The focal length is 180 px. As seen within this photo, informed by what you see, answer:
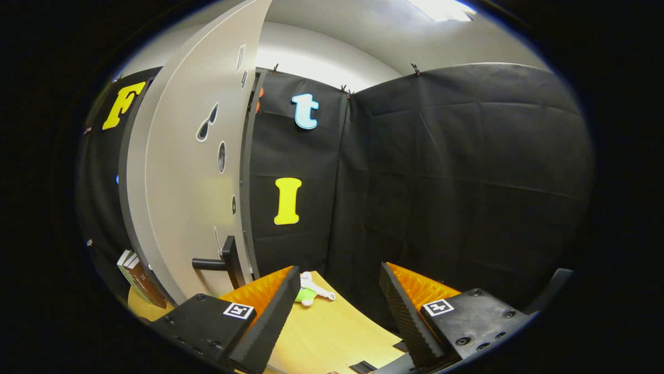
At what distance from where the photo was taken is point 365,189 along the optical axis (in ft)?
3.090

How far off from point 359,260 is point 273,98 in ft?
3.695

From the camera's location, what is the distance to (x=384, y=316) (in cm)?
75.1

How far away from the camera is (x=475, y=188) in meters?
0.478

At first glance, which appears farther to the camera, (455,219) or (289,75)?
(289,75)

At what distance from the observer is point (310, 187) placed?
0.977 meters

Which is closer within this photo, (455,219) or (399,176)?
(455,219)

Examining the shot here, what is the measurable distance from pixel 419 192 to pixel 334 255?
0.686m

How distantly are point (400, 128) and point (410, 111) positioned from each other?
4.28 inches

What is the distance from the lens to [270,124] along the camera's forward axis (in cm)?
80.8

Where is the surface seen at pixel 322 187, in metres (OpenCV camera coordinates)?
(-0.052, 0.005, 1.016)

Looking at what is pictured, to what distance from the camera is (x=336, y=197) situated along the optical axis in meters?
1.046

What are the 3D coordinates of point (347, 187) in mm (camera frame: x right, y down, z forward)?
(86, 2, 1031)

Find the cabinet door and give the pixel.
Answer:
(194, 178)

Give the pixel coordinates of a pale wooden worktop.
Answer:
(335, 332)

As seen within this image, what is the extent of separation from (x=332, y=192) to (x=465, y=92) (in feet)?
2.989

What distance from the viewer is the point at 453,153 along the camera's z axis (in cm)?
54.5

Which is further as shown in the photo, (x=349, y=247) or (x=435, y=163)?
(x=349, y=247)

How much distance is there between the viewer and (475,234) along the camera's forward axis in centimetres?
46.5
